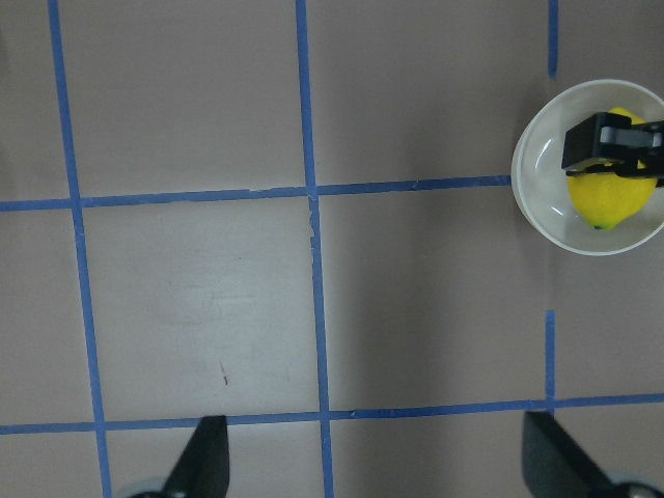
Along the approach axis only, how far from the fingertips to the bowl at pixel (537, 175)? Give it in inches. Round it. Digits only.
13
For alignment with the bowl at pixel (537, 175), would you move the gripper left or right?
right
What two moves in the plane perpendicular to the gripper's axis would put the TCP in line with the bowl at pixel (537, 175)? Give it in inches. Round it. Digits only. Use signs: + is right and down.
[7, -4]
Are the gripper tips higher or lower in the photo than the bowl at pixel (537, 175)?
lower
